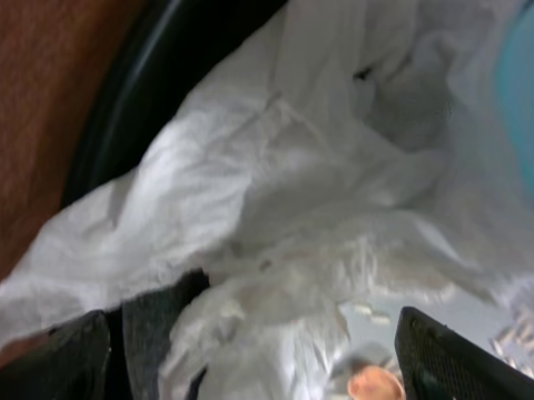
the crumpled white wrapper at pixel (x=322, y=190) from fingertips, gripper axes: Right 21 mm, up 28 mm and forward 27 mm.
